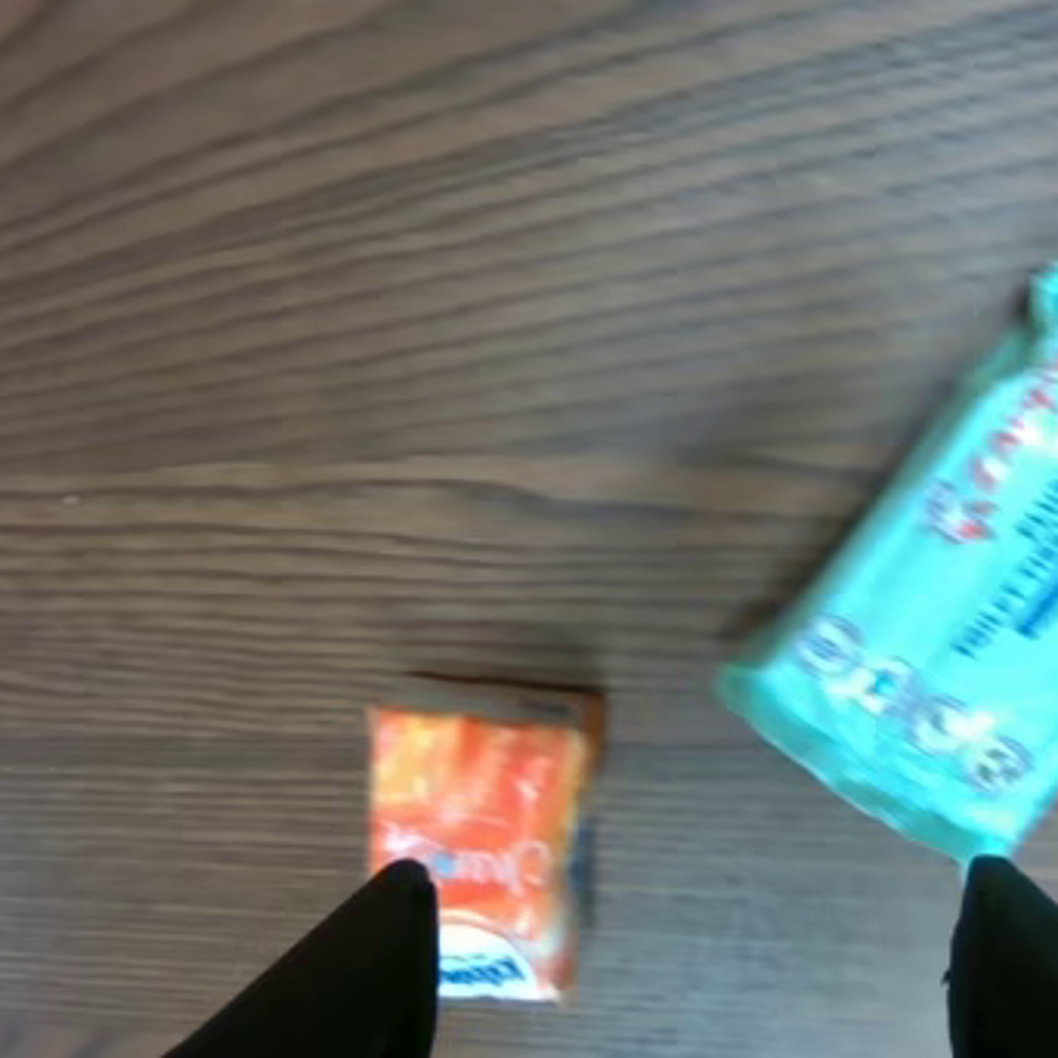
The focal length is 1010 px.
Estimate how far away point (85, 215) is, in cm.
24.8
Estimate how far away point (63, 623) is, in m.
0.271
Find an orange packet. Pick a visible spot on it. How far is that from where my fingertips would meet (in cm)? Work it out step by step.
Where the fingertips would meet: at (672, 915), depth ~ 9.5 cm
Orange packet: at (481, 747), depth ~ 23.1 cm
Ahead = object depth - fingertip depth = 23.1 - 9.5 = 13.6 cm
Right of the fingertips ~ -4.5 cm
Down from the fingertips ~ 0.9 cm
Total distance = sqrt(ahead**2 + right**2 + down**2) = sqrt(13.6**2 + (-4.5)**2 + 0.9**2) = 14.4 cm
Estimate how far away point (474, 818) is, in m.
0.232
